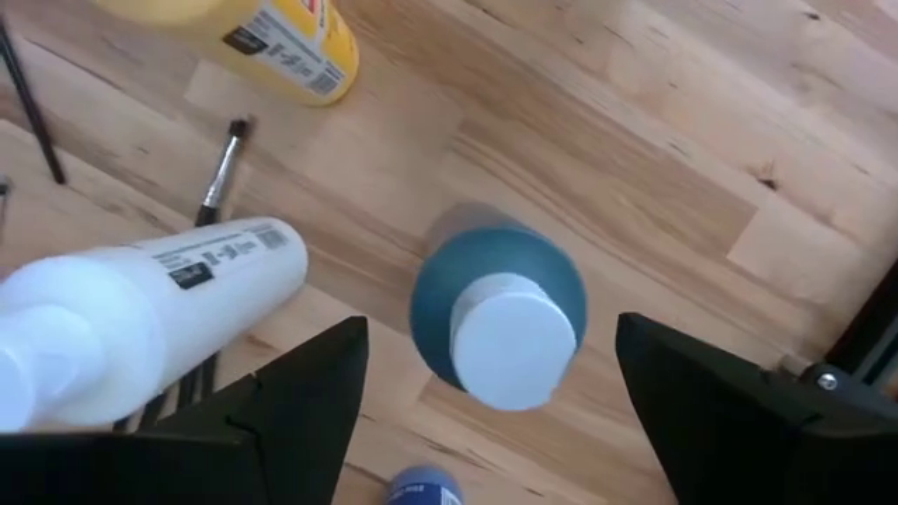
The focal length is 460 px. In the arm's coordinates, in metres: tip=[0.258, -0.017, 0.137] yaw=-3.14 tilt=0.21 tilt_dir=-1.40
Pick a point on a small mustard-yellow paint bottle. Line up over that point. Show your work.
Small mustard-yellow paint bottle: pixel (282, 41)
Where the gripper would land: (487, 244)
Offset right in the image ≈ -0.071 m
Offset up in the image ≈ 0.081 m
Image right, in the arm's axes = (cos(yaw), sin(yaw)) = (cos(-3.14), sin(-3.14)) = (-1.000, -0.002)
Image up, in the arm's axes = (-sin(yaw), cos(yaw)) = (0.002, -1.000)
Move = offset right · image right + offset up · image up = -0.071 · (-1.000, -0.002) + 0.081 · (0.002, -1.000) = (0.071, -0.081) m
New position = tip + move = (0.258, -0.017) + (0.071, -0.081) = (0.329, -0.098) m
Length of the move = √(0.071² + (-0.081)²) = 0.108 m
Lined up before the move (within 0.02 m)? 0.108 ≥ 0.02, so no
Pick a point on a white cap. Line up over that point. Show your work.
White cap: pixel (51, 352)
Where the gripper would land: (487, 244)
Offset right in the image ≈ -0.105 m
Offset up in the image ≈ -0.004 m
Image right, in the arm's axes = (cos(yaw), sin(yaw)) = (cos(-3.14), sin(-3.14)) = (-1.000, -0.002)
Image up, in the arm's axes = (-sin(yaw), cos(yaw)) = (0.002, -1.000)
Move = offset right · image right + offset up · image up = -0.105 · (-1.000, -0.002) + (-0.004) · (0.002, -1.000) = (0.105, 0.004) m
New position = tip + move = (0.258, -0.017) + (0.105, 0.004) = (0.363, -0.013) m
Length of the move = √(0.105² + 0.004²) = 0.105 m
Lined up before the move (within 0.02 m)? 0.105 ≥ 0.02, so no
